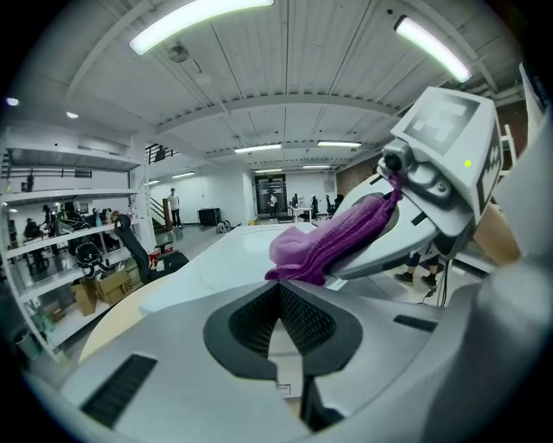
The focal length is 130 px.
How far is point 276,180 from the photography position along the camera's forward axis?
510.9cm

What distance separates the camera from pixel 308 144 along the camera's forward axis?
3.783m

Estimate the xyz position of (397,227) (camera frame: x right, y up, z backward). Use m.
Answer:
(0.100, -0.009, -0.086)

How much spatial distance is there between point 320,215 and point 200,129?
510.9cm

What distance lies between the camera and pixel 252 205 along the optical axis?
5445mm

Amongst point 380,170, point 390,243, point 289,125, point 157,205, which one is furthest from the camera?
point 157,205

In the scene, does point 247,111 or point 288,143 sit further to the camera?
point 288,143

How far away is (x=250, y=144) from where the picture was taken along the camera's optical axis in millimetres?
3717

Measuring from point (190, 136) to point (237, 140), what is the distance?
4.218ft

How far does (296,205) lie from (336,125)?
9.535ft

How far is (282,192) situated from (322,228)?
204.74 inches

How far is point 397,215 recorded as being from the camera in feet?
0.295

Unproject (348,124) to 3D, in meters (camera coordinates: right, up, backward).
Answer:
(1.776, 2.324, -2.593)

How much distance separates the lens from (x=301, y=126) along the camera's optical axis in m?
2.861

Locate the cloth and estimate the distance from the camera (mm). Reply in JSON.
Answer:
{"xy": [324, 243], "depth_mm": 116}

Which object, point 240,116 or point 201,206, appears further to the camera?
point 201,206

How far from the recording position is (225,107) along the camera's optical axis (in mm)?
1639

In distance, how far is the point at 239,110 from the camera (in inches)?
71.43
